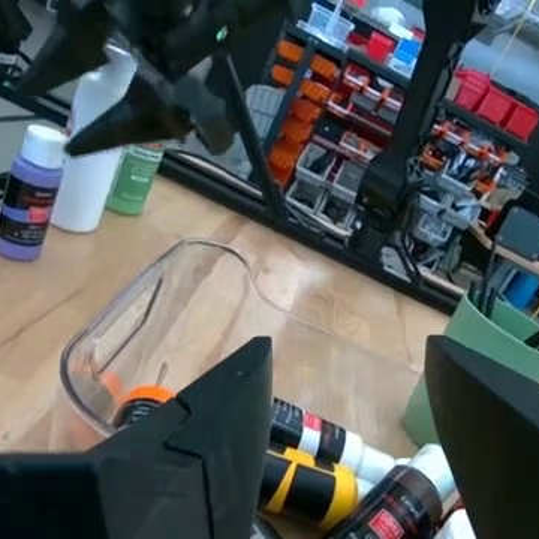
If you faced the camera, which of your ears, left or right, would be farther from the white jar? left
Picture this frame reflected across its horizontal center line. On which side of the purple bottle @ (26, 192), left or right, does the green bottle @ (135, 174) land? right
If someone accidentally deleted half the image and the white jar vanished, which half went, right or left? left
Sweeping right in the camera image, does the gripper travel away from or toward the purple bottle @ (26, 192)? away from
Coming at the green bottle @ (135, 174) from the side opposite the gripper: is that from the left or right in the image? left
